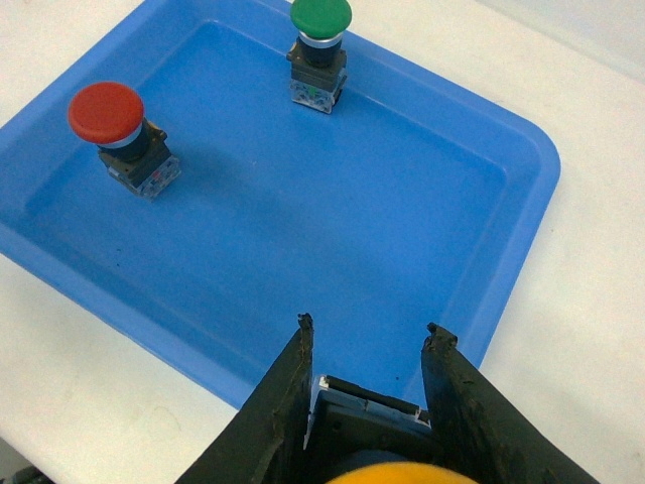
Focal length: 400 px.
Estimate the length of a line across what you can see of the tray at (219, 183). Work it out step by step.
Physical size ≈ 32.4 cm
Endpoints: (41, 94), (498, 322)
Size in the image = √((498 - 41)² + (322 - 94)²) = 511 px
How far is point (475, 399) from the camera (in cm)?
7.4
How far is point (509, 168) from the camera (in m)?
0.29
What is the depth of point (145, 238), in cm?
26.3
